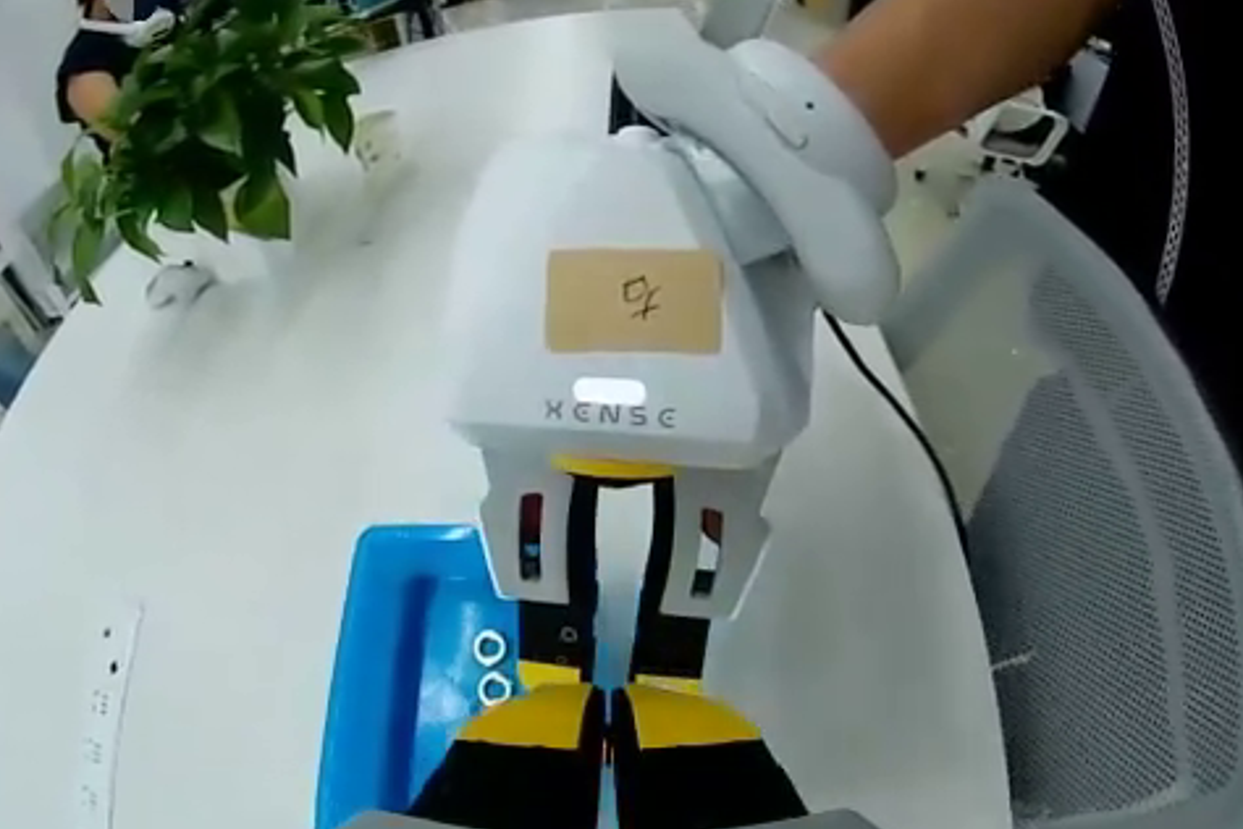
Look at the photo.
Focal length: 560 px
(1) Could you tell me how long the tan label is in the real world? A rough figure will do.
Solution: The object referred to as the tan label is roughly 26 mm long.
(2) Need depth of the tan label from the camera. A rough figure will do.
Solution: The depth of the tan label is 79 mm.
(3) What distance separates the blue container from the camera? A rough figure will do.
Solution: The blue container appears at a camera distance of 294 mm.
